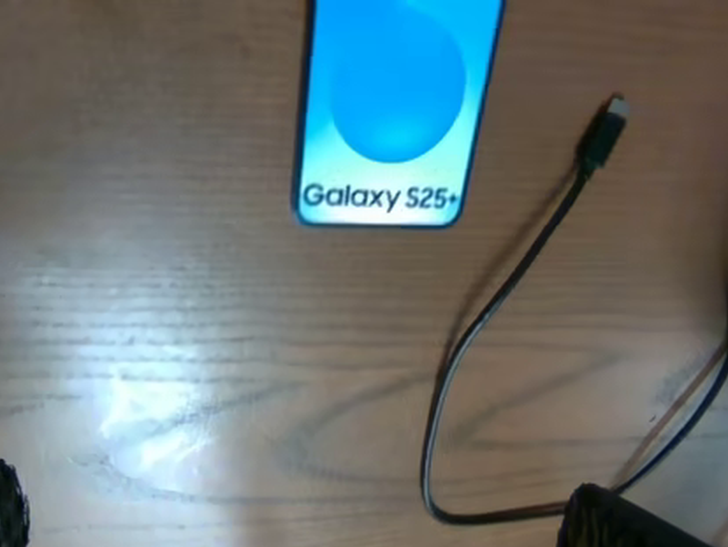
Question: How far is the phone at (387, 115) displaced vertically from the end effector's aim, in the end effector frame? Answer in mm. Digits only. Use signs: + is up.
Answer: 45

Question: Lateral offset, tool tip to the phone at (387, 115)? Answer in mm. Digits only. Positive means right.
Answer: 37

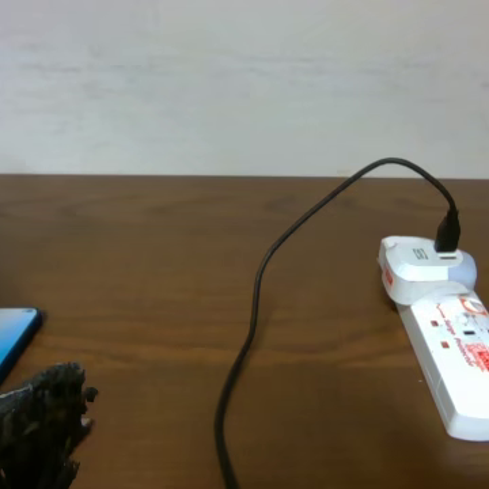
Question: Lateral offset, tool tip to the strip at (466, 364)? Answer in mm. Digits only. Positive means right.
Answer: 115

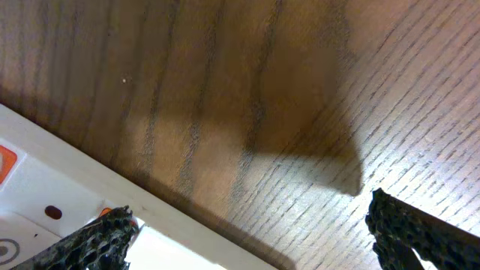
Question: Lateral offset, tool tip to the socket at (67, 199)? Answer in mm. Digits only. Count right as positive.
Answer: -68

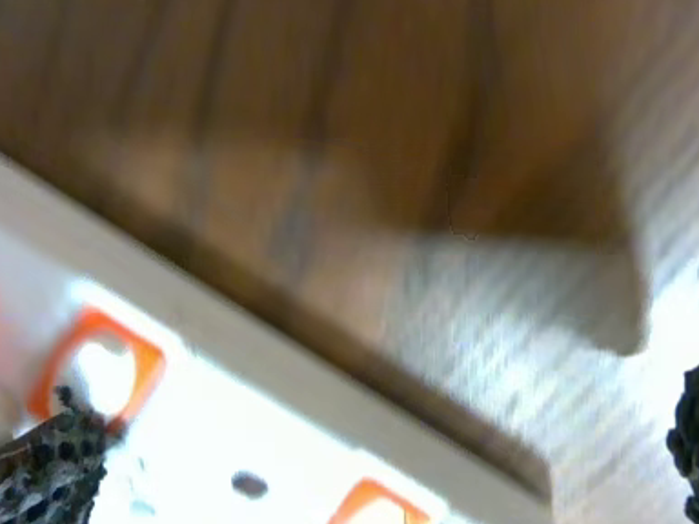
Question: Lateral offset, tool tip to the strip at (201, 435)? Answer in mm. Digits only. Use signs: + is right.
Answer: -25

